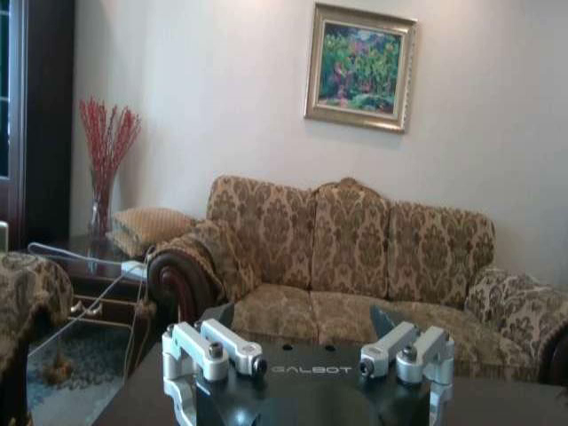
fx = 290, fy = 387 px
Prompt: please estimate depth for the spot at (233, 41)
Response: 2.16 m.

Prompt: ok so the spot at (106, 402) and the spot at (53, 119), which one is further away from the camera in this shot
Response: The spot at (53, 119).

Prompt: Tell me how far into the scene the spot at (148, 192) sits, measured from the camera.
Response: 2.20 m.

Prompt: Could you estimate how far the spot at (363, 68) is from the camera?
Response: 2.18 m.

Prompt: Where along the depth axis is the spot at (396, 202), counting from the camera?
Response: 2.03 m.

